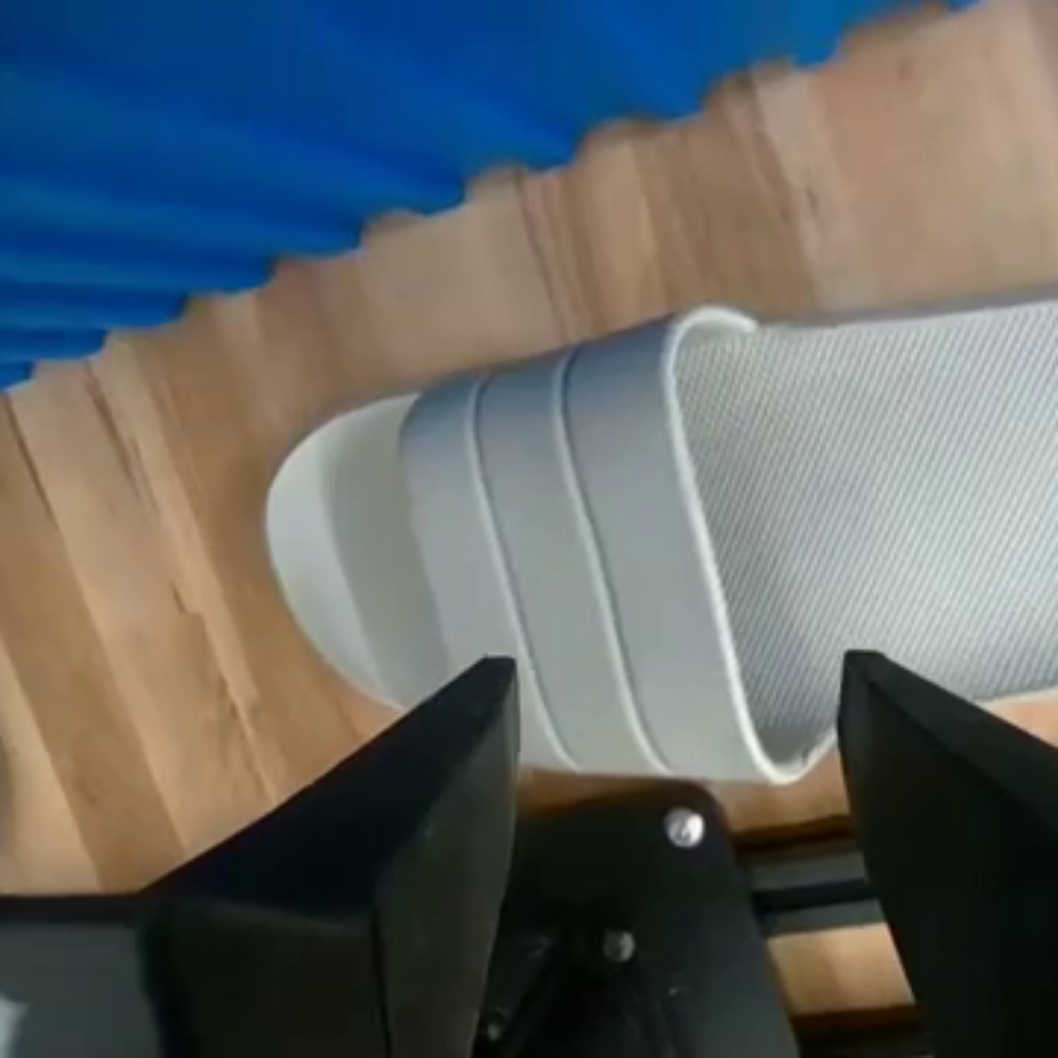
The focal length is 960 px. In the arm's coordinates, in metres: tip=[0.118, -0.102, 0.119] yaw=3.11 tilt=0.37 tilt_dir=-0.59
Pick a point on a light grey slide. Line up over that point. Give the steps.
Light grey slide: at (903, 504)
Where the gripper would land: (811, 527)
Offset right in the image ≈ 0.021 m
Offset up in the image ≈ 0.006 m
Image right, in the arm's axes = (cos(yaw), sin(yaw)) = (cos(3.11), sin(3.11)) = (-1.000, 0.032)
Image up, in the arm's axes = (-sin(yaw), cos(yaw)) = (-0.032, -1.000)
Move = offset right * image right + offset up * image up = 0.021 * (-1.000, 0.032) + 0.006 * (-0.032, -1.000) = (-0.021, -0.005) m
Target = tip + move = (0.118, -0.102) + (-0.021, -0.005) = (0.097, -0.107) m
Length of the move = sqrt((-0.021)^2 + (-0.005)^2) = 0.022 m
Lined up already (within 0.02 m)? 0.022 >= 0.02, so no
